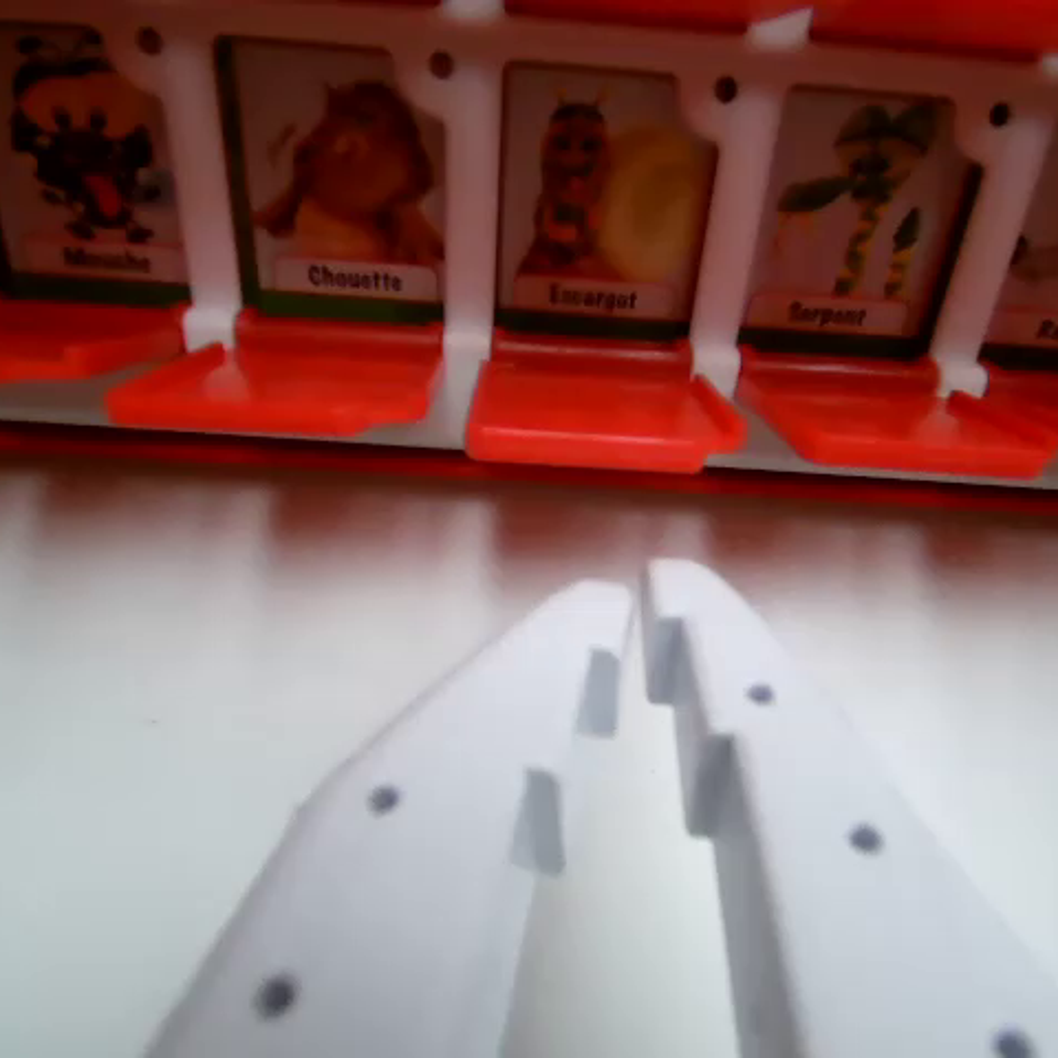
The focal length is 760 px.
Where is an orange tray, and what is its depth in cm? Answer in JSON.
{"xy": [587, 415], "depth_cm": 7.6}
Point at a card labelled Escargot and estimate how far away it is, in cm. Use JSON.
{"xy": [605, 210], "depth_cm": 9.5}
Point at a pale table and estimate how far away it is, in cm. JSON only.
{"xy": [87, 730], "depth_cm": 10.0}
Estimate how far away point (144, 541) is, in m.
0.108
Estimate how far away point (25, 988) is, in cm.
9.0
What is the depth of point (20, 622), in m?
0.103
